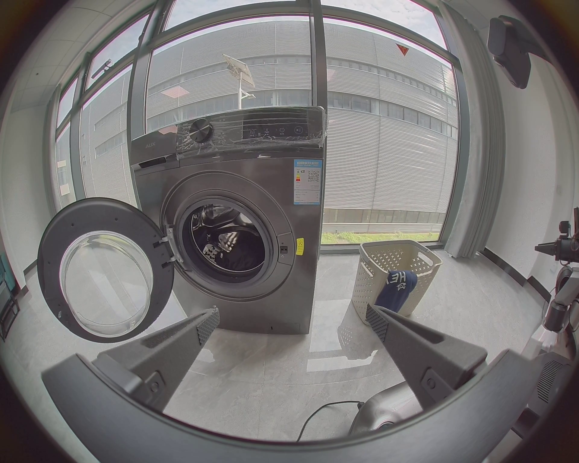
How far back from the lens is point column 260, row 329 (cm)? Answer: 62.2 centimeters
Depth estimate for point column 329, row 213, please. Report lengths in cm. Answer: 122.4 centimeters
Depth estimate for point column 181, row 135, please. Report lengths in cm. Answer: 31.6 centimeters
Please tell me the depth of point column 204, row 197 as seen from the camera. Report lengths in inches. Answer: 15.4 inches
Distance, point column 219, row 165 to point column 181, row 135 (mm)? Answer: 141 millimeters
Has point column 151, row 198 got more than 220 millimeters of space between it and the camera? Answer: Yes
